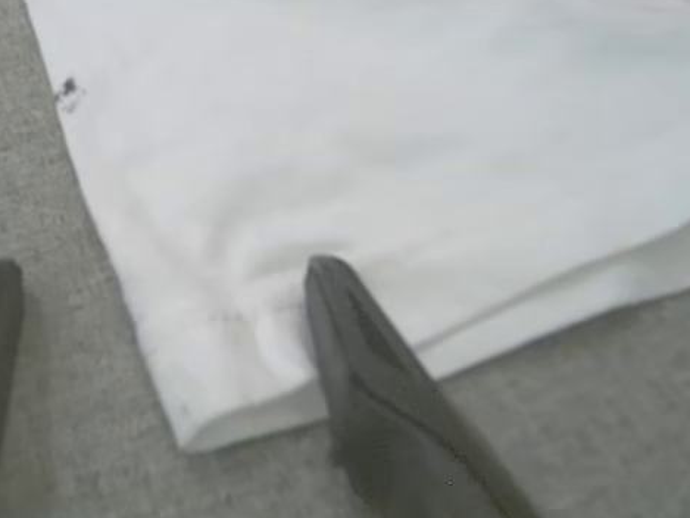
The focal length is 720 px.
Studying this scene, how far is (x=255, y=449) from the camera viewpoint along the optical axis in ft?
0.295

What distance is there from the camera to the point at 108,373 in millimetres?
90

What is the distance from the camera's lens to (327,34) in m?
0.132

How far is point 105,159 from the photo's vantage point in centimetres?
10.8

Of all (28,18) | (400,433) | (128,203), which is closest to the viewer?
(400,433)

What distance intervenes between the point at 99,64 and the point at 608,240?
8.5cm

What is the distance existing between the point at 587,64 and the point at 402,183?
0.043 m

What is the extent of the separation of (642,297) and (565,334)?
0.015m

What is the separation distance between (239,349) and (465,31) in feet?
0.251

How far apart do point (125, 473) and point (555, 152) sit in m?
0.083

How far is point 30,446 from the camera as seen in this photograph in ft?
0.269

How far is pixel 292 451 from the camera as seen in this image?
9.1 centimetres

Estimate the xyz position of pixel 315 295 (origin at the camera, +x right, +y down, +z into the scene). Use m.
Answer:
(-0.004, 0.005, 0.098)

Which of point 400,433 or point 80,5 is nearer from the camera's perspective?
point 400,433

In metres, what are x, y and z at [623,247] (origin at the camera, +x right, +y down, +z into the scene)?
(0.039, -0.002, 0.116)

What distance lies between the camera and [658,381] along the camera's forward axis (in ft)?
0.367

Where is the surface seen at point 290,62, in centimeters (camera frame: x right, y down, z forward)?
(-0.9, -3.4, 12.6)

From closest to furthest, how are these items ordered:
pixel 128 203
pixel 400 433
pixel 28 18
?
1. pixel 400 433
2. pixel 128 203
3. pixel 28 18

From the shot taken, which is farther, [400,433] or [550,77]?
[550,77]

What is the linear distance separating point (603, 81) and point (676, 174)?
0.068 feet

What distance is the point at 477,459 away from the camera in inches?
3.06

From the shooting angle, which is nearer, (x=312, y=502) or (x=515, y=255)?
(x=312, y=502)

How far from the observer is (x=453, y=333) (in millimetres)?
106
